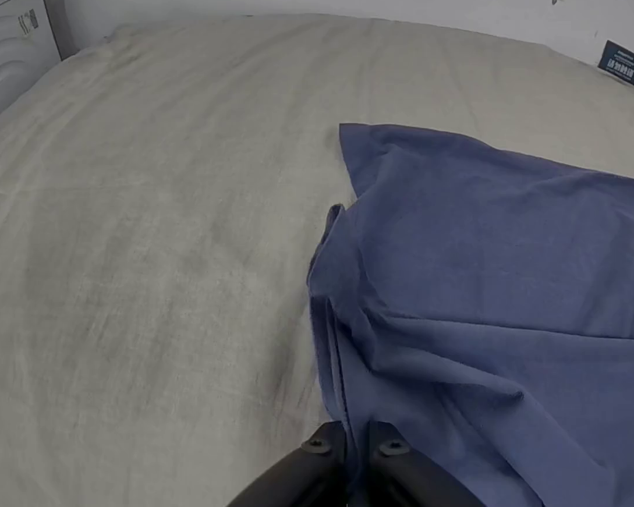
Find the depth of point 371,71. 16.3 inches
Find the depth of point 155,26. 30.9 inches
Find the depth of point 477,428. 5.5 inches
Find the depth of point 229,149. 11.8 inches
